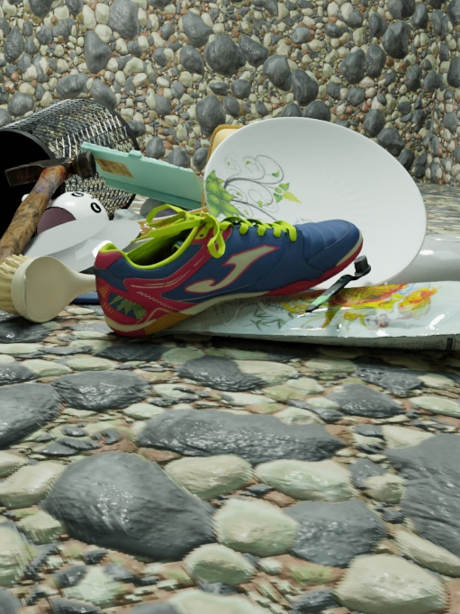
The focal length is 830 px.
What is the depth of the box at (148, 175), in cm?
107.9
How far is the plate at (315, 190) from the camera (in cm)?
84.6
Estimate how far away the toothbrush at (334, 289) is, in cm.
70.4
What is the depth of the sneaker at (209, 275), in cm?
70.2
